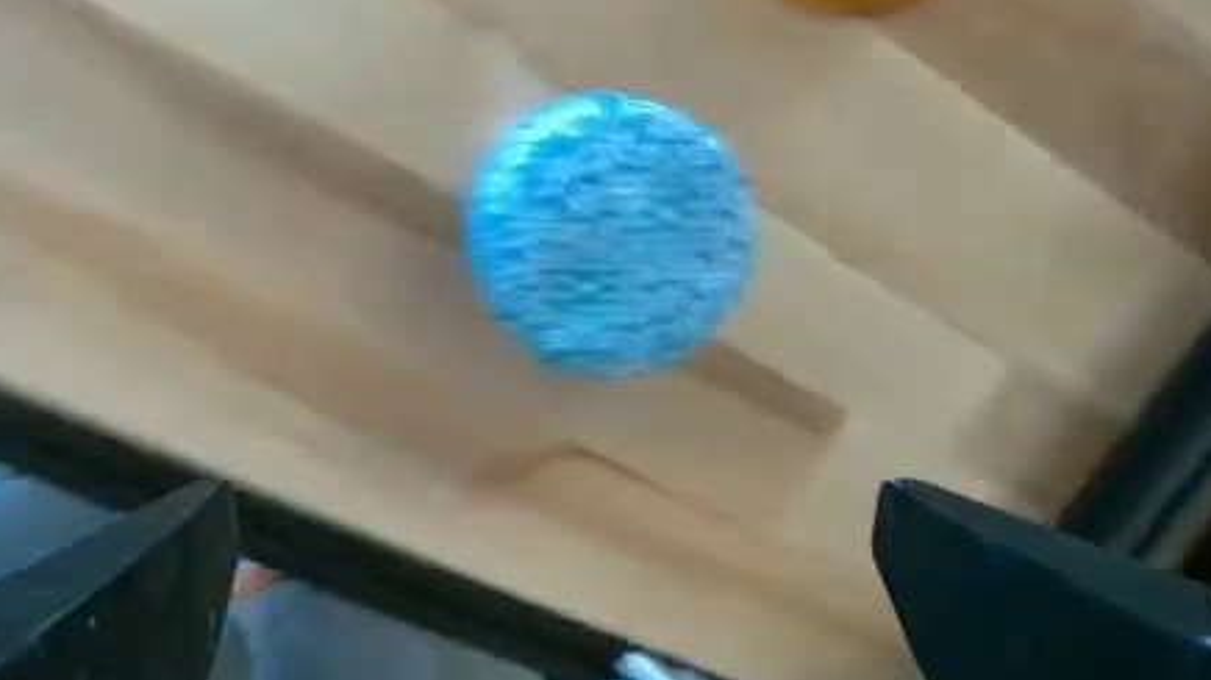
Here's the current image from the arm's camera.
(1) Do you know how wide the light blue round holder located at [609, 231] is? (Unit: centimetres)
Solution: The light blue round holder located at [609, 231] has a width of 6.3 centimetres.
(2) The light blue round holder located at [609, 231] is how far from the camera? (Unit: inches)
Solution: Along the camera's viewing axis, the light blue round holder located at [609, 231] is 7.4 inches out.
